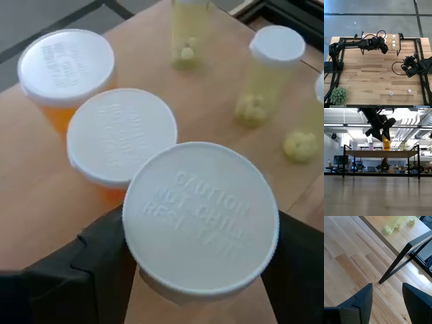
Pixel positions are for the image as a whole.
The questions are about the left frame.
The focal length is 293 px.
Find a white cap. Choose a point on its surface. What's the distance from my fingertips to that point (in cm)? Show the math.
Where the fingertips would meet: at (200, 215), depth ≈ 11.0 cm
White cap: at (200, 221), depth ≈ 8.2 cm
Ahead = object depth - fingertip depth = 8.2 - 11.0 = -2.8 cm
Right of the fingertips ≈ -0.3 cm
Down from the fingertips ≈ -0.3 cm
Distance = √(ahead² + right² + down²) = √((-2.8)² + (-0.3)² + (-0.3)²) = 2.8 cm
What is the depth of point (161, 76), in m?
0.217
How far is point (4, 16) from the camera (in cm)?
170.7
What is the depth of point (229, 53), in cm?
23.0
